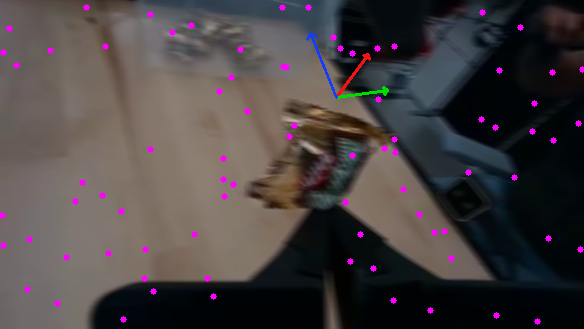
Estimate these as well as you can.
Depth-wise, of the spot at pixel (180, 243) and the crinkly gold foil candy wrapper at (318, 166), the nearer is the crinkly gold foil candy wrapper at (318, 166).
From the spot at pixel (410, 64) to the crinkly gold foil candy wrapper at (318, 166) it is 99 inches.
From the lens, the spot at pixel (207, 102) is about 13 inches away.
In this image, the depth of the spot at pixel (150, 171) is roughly 10 inches.
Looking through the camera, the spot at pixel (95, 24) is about 14 inches away.
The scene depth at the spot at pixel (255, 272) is 10 inches.
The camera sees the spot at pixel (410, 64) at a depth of 90 inches.
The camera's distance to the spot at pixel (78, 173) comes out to 9 inches.
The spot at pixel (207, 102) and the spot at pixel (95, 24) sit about 7 inches from each other.
